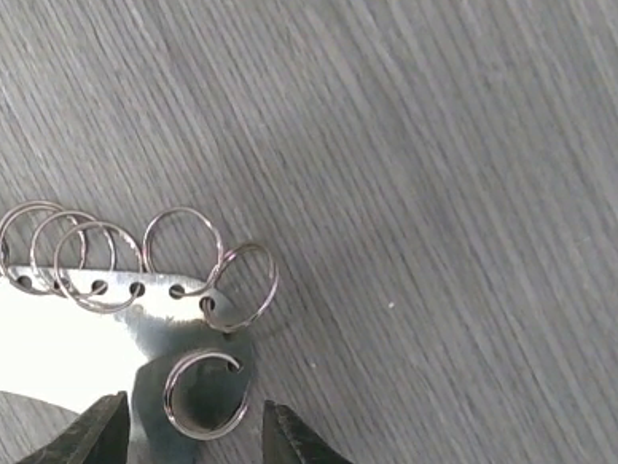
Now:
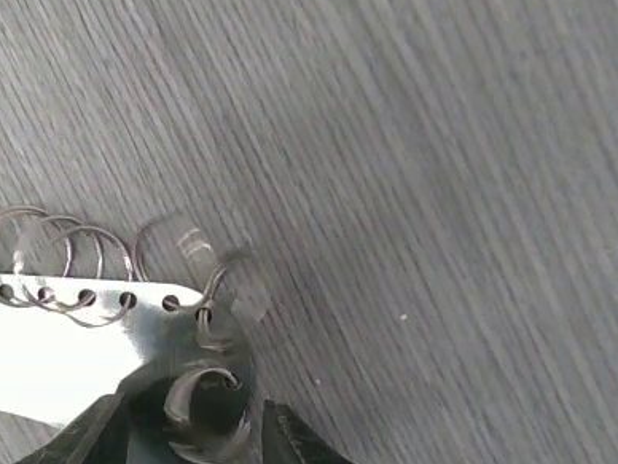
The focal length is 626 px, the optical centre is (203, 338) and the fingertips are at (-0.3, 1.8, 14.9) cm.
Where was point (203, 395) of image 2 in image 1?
[207, 378]
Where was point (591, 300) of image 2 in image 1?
[563, 290]
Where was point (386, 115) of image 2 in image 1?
[372, 121]
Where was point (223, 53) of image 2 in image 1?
[225, 65]
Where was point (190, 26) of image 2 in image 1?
[194, 41]
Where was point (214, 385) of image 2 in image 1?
[217, 368]
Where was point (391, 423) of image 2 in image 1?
[381, 404]
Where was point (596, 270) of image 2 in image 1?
[567, 262]
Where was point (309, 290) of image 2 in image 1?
[304, 281]
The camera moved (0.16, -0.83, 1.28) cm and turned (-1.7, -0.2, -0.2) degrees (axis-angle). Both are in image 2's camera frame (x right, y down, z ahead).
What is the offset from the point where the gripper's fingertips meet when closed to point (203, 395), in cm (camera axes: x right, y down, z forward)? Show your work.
Same point in image 1: (207, 378)
Lens distortion: small
Without the rotation = (207, 378) rotated by (1.7, 0.2, 0.2) degrees = (209, 359)
Shift in y = 359 - 395 = -36 px
Pixels from centre = 359 - 338 = 21 px
Depth = (focal length * move down - pixels from centre * move ahead) / shift = (626 * (-0.83) - 21 * 1.28) / (-36) = (-519.58 - 26.88) / (-36) = -546.46 / (-36) = 15.2 cm
Right of the camera = (x - centre x) * depth / focal length = (203 - 203) * 15.2 / 626 = 0.0 cm
Down from the camera = (y - centre y) * depth / focal length = (395 - 338) * 15.2 / 626 = 1.4 cm
From the fingertips = (right, down, depth) - fingertips = (0.0, 1.4, 15.2) - (-0.3, 1.8, 14.9) = (0.3, -0.4, 0.3) cm
Would closing now pinch that exact spot? yes
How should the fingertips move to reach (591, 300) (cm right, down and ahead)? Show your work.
Same point in image 1: (563, 290)
Lens distortion: small
Without the rotation = (563, 290) rotated by (1.7, 0.2, 0.2) degrees = (567, 272)
Shift in y = 272 - 300 = -28 px
Pixels from centre = 272 - 338 = -66 px
Depth = (focal length * move down - pixels from centre * move ahead) / shift = (626 * (-0.83) - (-66) * 1.28) / (-28) = (-519.58 - (-84.48)) / (-28) = -435.1 / (-28) = 15.5 cm
Right of the camera = (x - centre x) * depth / focal length = (591 - 203) * 15.5 / 626 = 9.6 cm
Down from the camera = (y - centre y) * depth / focal length = (300 - 338) * 15.5 / 626 = -0.9 cm
From the fingertips = (right, down, depth) - fingertips = (9.6, -0.9, 15.5) - (-0.3, 1.8, 14.9) = (9.9, -2.7, 0.6) cm
Would closing now pinch that exact spot? no
